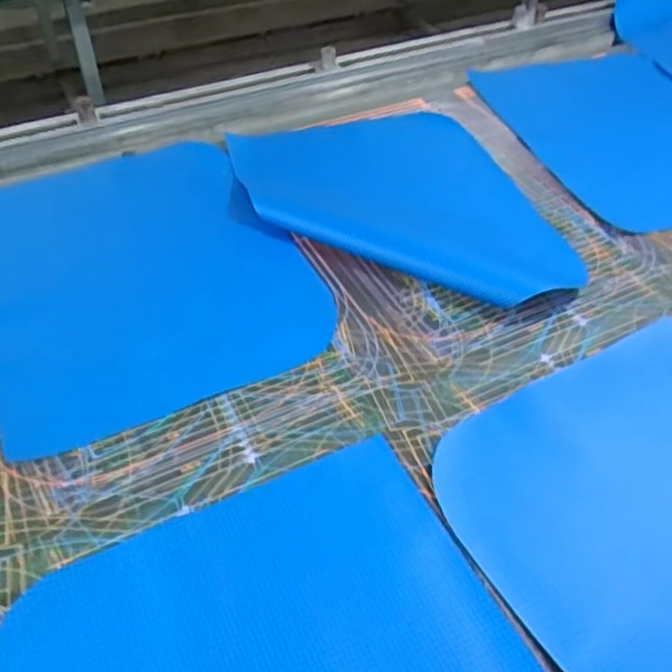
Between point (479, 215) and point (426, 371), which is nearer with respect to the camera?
point (426, 371)

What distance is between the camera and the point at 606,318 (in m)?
0.730

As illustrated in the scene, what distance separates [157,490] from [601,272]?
542mm

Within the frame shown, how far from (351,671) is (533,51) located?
3.505ft

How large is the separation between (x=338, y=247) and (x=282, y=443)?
0.919ft

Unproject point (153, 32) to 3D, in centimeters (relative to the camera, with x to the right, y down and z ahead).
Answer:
(-69.2, -115.2, 257.9)

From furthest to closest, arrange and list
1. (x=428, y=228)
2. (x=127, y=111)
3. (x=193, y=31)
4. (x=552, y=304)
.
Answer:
(x=193, y=31) → (x=127, y=111) → (x=428, y=228) → (x=552, y=304)

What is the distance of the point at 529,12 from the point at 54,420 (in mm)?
1031

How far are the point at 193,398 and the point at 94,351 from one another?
12.8 cm

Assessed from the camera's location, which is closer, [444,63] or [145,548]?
[145,548]

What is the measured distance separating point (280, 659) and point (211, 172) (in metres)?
0.617

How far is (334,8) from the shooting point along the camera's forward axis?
8.655 ft

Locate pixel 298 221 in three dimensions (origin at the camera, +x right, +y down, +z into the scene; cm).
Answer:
(-4.5, -13.9, 82.6)

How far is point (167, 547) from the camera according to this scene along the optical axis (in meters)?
0.538

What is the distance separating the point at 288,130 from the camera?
1002 millimetres

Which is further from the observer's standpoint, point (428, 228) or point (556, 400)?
point (428, 228)

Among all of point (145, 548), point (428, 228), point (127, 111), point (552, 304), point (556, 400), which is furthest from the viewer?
point (127, 111)

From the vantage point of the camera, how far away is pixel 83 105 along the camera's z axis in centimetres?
91.7

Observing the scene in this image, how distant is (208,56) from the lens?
2.418 metres

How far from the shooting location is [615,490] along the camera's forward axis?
598mm

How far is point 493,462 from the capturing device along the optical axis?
0.602 meters

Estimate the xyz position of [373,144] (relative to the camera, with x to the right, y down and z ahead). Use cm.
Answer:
(5.3, -27.1, 96.4)

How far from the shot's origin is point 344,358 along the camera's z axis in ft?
2.243
